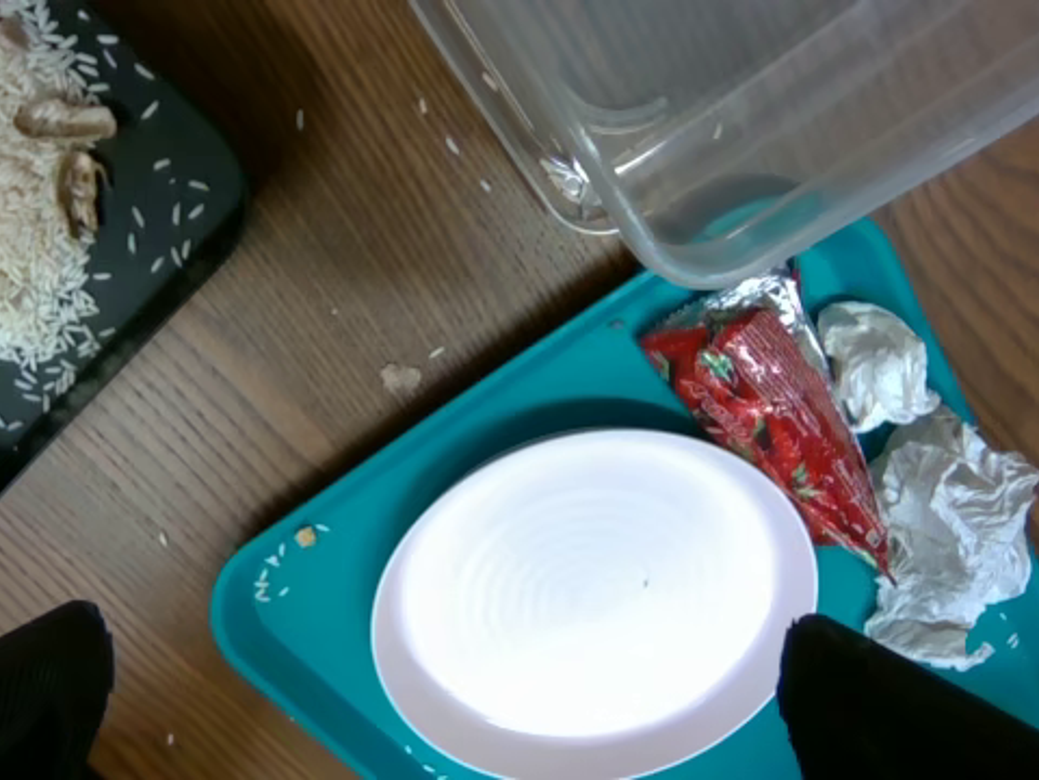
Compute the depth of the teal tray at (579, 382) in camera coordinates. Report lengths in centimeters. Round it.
27
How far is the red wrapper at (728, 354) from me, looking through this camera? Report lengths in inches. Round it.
10
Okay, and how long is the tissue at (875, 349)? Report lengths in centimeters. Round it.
4
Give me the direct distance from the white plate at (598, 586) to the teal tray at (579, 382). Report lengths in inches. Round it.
4
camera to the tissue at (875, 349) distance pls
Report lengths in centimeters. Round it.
25
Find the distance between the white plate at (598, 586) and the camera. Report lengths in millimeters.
303
